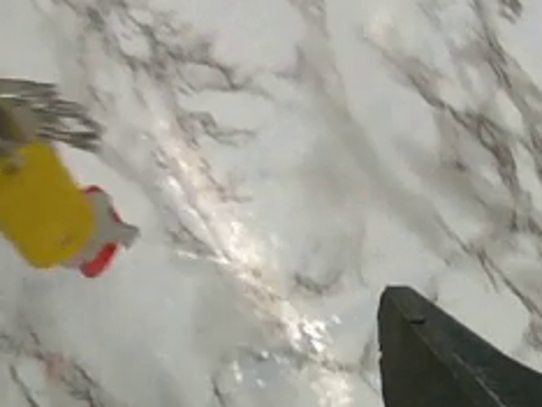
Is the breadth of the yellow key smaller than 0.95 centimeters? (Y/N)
N
